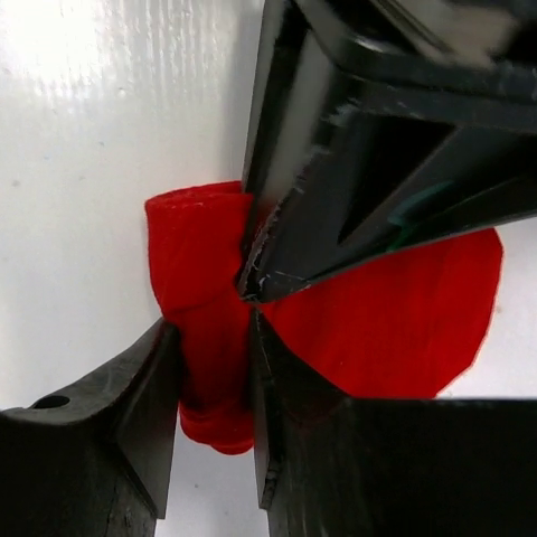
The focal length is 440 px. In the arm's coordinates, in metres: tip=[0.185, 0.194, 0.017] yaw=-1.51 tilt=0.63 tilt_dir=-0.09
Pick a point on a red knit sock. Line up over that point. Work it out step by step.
Red knit sock: pixel (394, 327)
Going straight down, the gripper lands at: (214, 320)
Error right in the image ≈ 0.065 m
Error up in the image ≈ -0.006 m
Image right, in the arm's axes = (cos(yaw), sin(yaw)) = (cos(-1.51), sin(-1.51)) = (0.061, -0.998)
Image up, in the arm's axes = (-sin(yaw), cos(yaw)) = (0.998, 0.061)
Move = error right × image right + error up × image up = 0.065 × (0.061, -0.998) + (-0.006) × (0.998, 0.061) = (-0.002, -0.065) m
Target = tip + move = (0.185, 0.194) + (-0.002, -0.065) = (0.183, 0.129) m
Distance to move = √((-0.002)² + (-0.065)²) = 0.065 m
Already lined up (within 0.02 m)? 0.065 ≥ 0.02, so no
